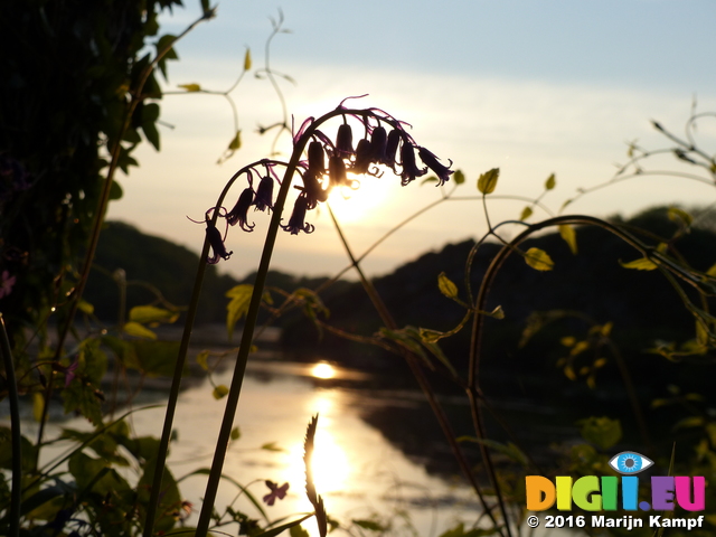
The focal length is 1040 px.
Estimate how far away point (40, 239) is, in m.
0.596
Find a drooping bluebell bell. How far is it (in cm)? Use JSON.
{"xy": [410, 163], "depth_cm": 38.3}
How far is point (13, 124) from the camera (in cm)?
57.5
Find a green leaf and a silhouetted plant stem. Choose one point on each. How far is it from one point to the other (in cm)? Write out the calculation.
Green leaf: pixel (237, 304), depth ~ 53.7 cm
Silhouetted plant stem: pixel (102, 212), depth ~ 58.3 cm
Offset across the image ~ 9.6 cm
Depth offset = 58.3 - 53.7 = 4.6 cm
Straight-line distance = sqrt(offset across the image**2 + depth offset**2) = sqrt(9.6**2 + 4.6**2) = 10.6 cm
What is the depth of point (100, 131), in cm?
61.1
